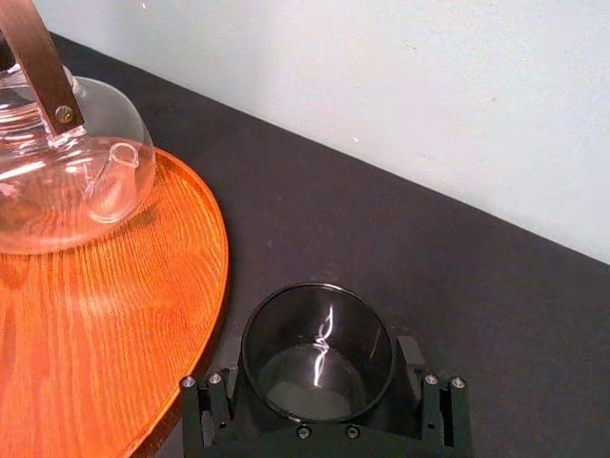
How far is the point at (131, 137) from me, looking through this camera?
0.259 m
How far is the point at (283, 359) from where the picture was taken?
0.200 m
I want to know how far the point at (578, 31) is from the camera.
0.220 m
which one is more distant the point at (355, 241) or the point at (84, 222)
the point at (355, 241)
